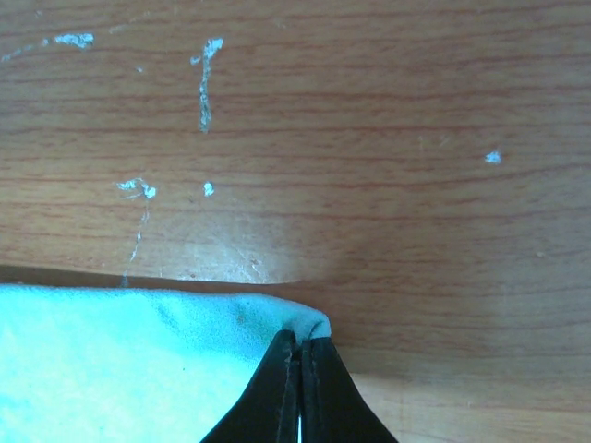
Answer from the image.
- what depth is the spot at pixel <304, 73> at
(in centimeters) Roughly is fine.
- Maybe 8 centimeters.
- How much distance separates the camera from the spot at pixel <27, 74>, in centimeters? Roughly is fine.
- I'd say 9 centimeters.
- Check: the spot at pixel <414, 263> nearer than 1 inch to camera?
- Nope.
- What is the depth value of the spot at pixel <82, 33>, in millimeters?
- Estimated at 84 millimeters.
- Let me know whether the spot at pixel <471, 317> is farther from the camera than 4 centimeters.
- Yep.
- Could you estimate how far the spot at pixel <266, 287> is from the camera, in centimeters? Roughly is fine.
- Roughly 9 centimeters.
